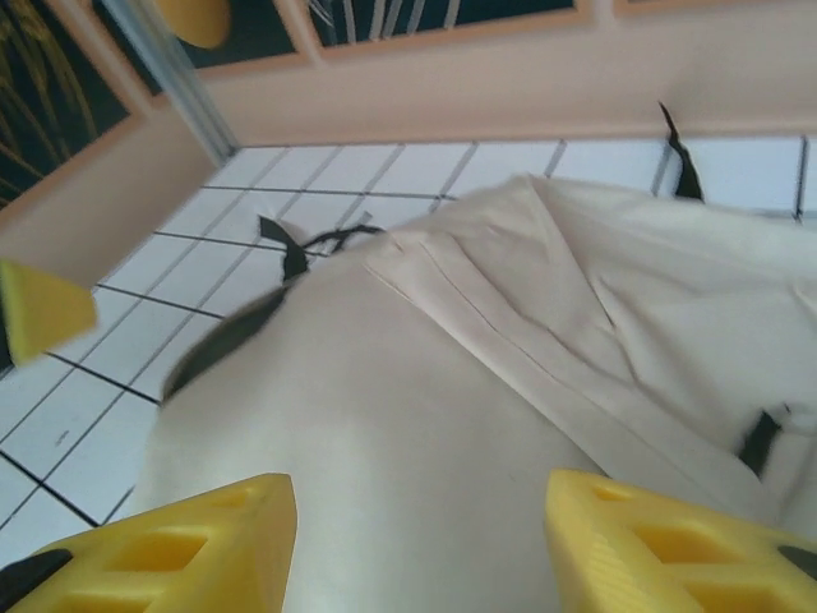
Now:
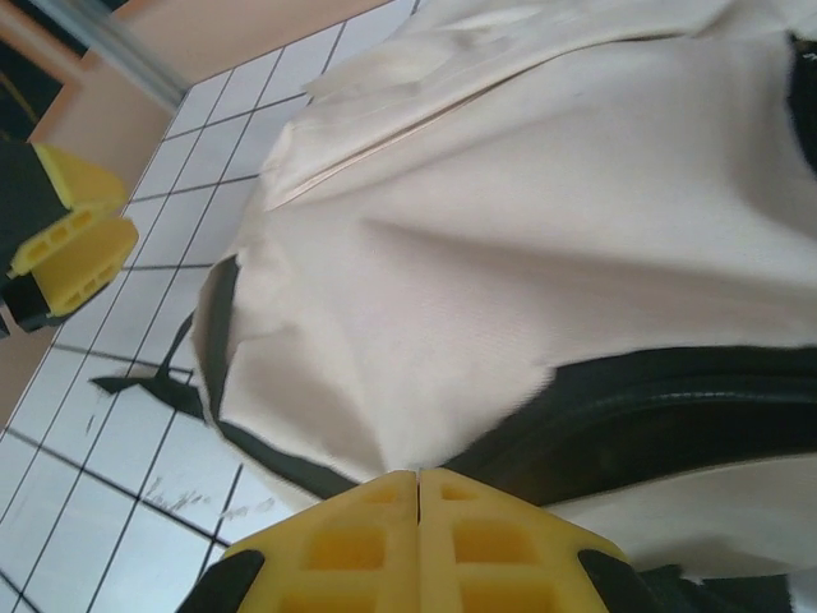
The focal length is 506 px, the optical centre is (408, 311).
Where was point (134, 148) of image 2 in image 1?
[171, 184]
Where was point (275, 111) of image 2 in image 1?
[321, 199]
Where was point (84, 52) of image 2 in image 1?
[158, 93]
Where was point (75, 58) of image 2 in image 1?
[149, 95]
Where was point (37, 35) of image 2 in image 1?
[125, 69]
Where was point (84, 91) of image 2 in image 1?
[146, 124]
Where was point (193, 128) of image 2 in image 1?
[236, 186]
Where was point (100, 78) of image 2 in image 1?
[163, 118]
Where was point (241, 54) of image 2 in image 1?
[299, 137]
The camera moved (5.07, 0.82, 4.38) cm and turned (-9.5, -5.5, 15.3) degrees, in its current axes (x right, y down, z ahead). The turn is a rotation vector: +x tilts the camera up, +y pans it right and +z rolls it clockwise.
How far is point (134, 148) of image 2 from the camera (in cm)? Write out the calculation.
Same point in image 1: (171, 184)
Lens distortion: small
Without the rotation = (171, 184) rotated by (9.5, 5.5, -15.3) degrees = (182, 161)
Parallax in x = 182 - 134 = 48 px
Pixels from centre = 182 - 408 = -226 px
Depth = (focal length · move right - pixels from centre · move ahead) / parallax = (506 · 5.07 - (-226) · 4.38) / 48 = (2565.42 - (-989.88)) / 48 = 3555.3 / 48 = 74.1 cm
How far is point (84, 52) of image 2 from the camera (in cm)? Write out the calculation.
Same point in image 1: (158, 93)
Lens distortion: small
Without the rotation = (158, 93) rotated by (9.5, 5.5, -15.3) degrees = (139, 72)
Parallax in x = 139 - 84 = 55 px
Pixels from centre = 139 - 408 = -269 px
Depth = (focal length · move right - pixels from centre · move ahead) / parallax = (506 · 5.07 - (-269) · 4.38) / 55 = (2565.42 - (-1178.22)) / 55 = 3743.64 / 55 = 68.1 cm
